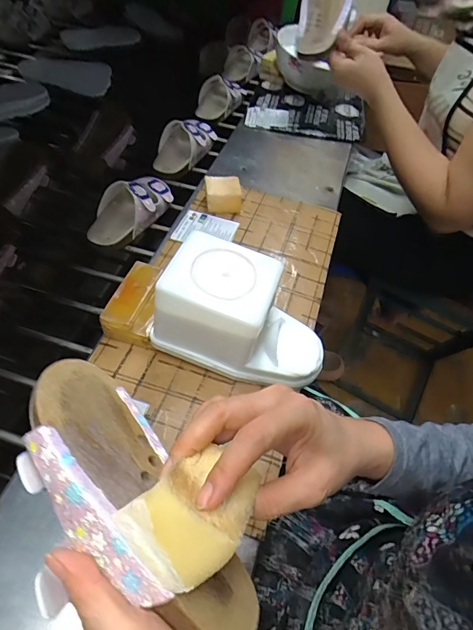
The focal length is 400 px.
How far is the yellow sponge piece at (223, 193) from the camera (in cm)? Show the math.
Endpoints: (223, 176), (223, 214)
Actual size ≈ 6.0 cm
Size in the image = 214 - 176 = 38 px
Distance = focal length · actual size / size in the image = 400 · 6.0 / 38 = 63.2 cm
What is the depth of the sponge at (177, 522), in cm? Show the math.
Endpoints: (142, 562), (256, 470)
Actual size ≈ 7.6 cm
Size in the image = √((256 - 142)² + (562 - 470)²) = 146 px
Distance = focal length · actual size / size in the image = 400 · 7.6 / 146 = 20.8 cm
